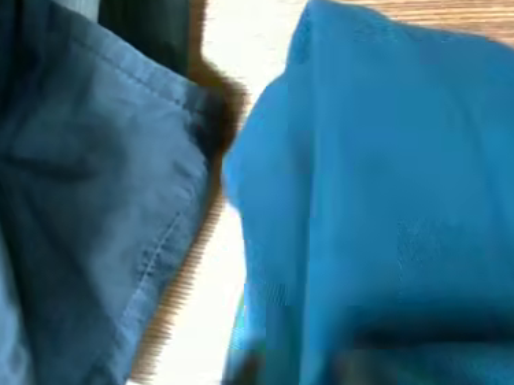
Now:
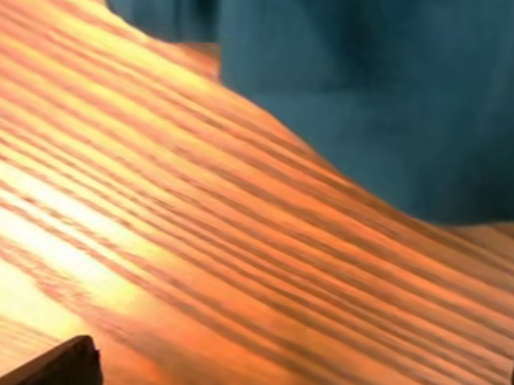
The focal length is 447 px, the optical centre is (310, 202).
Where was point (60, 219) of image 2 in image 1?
out of view
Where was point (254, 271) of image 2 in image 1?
out of view
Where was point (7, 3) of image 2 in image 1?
out of view
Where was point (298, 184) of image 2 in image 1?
out of view
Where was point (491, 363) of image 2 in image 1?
out of view
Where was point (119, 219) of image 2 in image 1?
out of view
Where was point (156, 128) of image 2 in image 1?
out of view
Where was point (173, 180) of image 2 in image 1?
out of view
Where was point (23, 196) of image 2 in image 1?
out of view
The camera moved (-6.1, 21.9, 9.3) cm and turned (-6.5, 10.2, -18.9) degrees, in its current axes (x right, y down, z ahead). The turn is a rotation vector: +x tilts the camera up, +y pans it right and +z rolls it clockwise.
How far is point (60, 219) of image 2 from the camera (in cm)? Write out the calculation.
Same point in image 1: out of view, so can't triangulate
Depth by eye ~ 17.8 cm
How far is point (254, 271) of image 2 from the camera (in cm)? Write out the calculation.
Same point in image 1: out of view, so can't triangulate
Depth by eye ~ 17.8 cm
